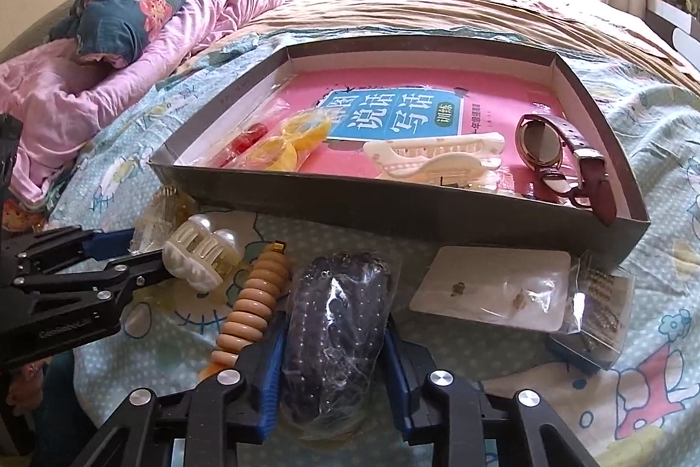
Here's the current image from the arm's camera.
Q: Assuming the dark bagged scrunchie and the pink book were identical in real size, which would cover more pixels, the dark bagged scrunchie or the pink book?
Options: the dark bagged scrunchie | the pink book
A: the dark bagged scrunchie
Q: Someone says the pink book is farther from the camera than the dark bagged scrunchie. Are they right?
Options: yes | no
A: yes
